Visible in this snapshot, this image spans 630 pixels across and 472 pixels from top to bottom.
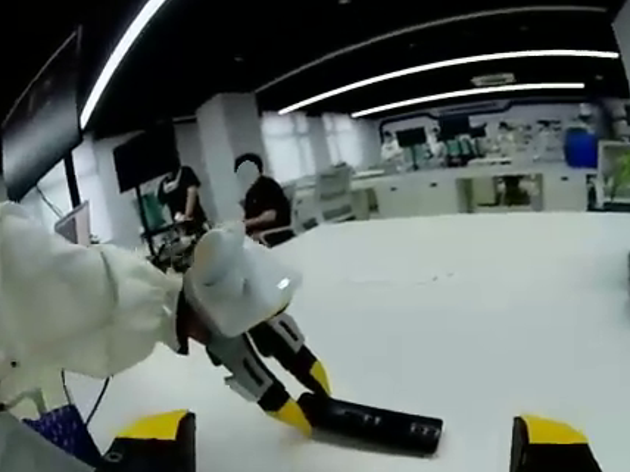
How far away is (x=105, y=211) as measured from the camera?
10.114 ft

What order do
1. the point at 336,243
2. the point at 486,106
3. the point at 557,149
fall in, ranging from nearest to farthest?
the point at 336,243, the point at 557,149, the point at 486,106

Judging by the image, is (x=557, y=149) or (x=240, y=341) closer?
(x=240, y=341)

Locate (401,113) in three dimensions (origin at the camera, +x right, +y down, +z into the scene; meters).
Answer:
(1.431, -2.155, 4.950)

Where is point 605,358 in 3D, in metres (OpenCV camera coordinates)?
(0.336, 0.134, 0.220)

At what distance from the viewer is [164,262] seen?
2.150m

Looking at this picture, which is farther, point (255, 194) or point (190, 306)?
point (255, 194)

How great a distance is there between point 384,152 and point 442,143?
97.4 cm

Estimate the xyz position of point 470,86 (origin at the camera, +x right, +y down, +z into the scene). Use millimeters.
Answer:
(2428, -2540, 4188)

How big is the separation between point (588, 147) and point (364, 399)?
9.427 ft

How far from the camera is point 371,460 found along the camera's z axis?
0.222 metres

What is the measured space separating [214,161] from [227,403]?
3843 millimetres

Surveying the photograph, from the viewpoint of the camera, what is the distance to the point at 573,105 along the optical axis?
3.241 m

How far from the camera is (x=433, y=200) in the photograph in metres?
2.523

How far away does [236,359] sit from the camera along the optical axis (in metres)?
0.241

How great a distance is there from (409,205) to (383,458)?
8.554ft

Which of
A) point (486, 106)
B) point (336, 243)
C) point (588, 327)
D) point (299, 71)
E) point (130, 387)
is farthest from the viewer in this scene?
point (486, 106)

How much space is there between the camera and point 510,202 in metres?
2.521

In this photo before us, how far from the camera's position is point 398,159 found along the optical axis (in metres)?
4.798

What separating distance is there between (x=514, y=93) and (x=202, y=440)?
18.000 ft

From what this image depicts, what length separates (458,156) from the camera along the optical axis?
4.265 meters

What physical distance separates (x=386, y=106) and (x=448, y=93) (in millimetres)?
1072

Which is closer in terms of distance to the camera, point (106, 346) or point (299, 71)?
point (106, 346)
